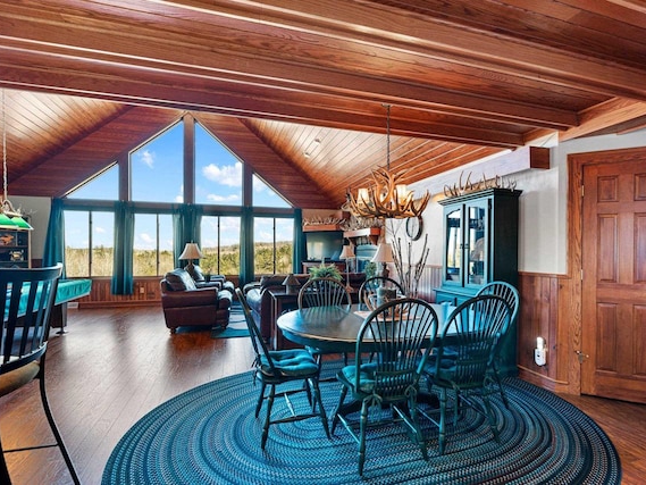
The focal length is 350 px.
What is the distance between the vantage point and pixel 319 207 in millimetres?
9441

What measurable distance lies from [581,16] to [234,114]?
2373 mm

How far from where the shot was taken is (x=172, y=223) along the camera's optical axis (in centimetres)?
857

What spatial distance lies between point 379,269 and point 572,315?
2.02 metres

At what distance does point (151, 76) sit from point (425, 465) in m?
3.13

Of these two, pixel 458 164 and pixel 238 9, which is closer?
pixel 238 9

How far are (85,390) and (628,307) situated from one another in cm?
490

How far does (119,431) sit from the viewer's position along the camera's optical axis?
2.51 m

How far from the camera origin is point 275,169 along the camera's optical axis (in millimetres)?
9066

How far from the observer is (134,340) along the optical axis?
506 centimetres

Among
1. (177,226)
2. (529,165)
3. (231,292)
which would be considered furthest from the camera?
(177,226)

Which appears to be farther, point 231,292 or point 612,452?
point 231,292

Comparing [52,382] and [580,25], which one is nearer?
[580,25]

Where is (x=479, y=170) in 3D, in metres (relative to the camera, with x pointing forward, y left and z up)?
(4.15, -1.91, 0.87)

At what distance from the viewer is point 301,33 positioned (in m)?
1.95

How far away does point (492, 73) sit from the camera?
233 cm

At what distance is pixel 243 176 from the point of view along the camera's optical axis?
8951 mm

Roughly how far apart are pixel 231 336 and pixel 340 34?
443cm

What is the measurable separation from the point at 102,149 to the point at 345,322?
7.80 metres

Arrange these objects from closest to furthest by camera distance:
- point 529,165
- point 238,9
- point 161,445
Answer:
point 238,9 → point 161,445 → point 529,165

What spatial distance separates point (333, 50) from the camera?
211 cm

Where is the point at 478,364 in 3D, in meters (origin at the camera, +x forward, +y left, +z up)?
(2.30, -1.05, -0.82)

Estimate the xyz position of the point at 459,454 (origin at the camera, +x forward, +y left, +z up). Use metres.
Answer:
(2.16, -0.86, -1.34)
